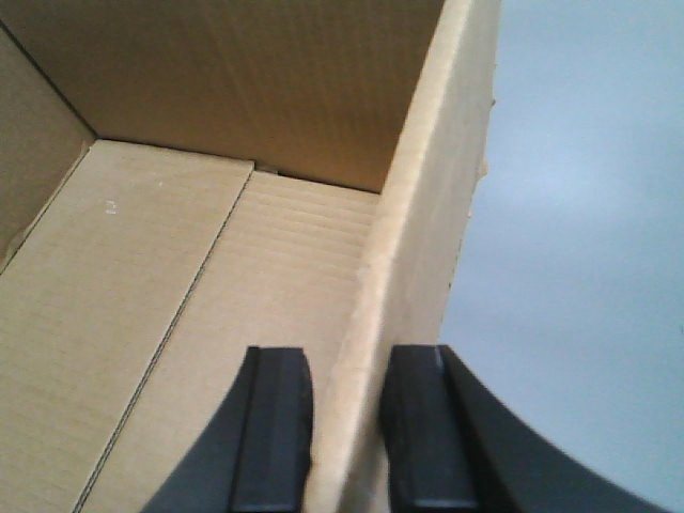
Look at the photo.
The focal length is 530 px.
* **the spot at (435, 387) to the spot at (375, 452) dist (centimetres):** 2
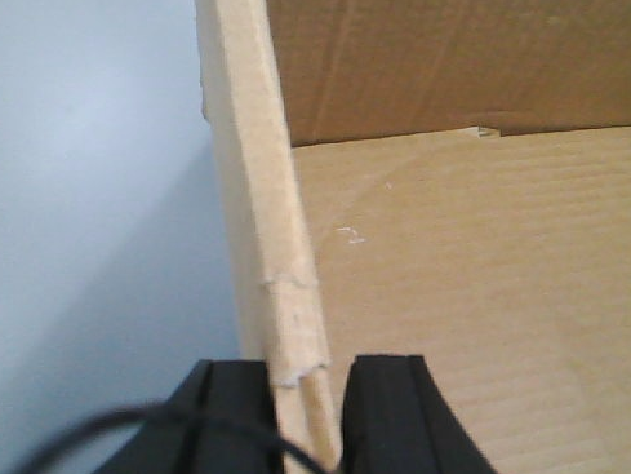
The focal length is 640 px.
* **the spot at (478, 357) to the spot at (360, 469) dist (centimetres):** 24
